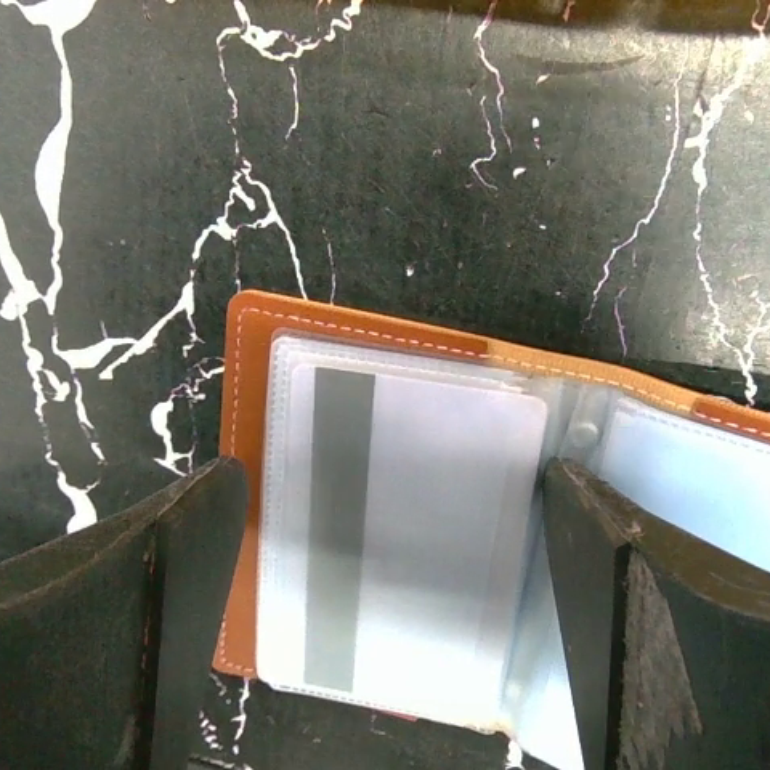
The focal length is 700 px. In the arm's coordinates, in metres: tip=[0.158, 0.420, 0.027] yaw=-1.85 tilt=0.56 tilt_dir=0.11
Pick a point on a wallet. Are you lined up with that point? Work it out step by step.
Wallet: pixel (398, 421)
Where the gripper would land: (391, 471)
Gap right in the picture ≈ 0.002 m
Gap up in the picture ≈ 0.012 m
Picture right, in the arm's axes = (cos(yaw), sin(yaw)) = (cos(-1.85), sin(-1.85)) = (-0.276, -0.961)
Picture up, in the arm's axes = (-sin(yaw), cos(yaw)) = (0.961, -0.276)
Move = gap right × picture right + gap up × picture up = 0.002 × (-0.276, -0.961) + 0.012 × (0.961, -0.276) = (0.011, -0.005) m
Goal = tip + move = (0.158, 0.420) + (0.011, -0.005) = (0.169, 0.415) m
Distance to move = √(0.011² + (-0.005)²) = 0.012 m
Lined up (within 0.02 m)? 0.012 < 0.02, so yes
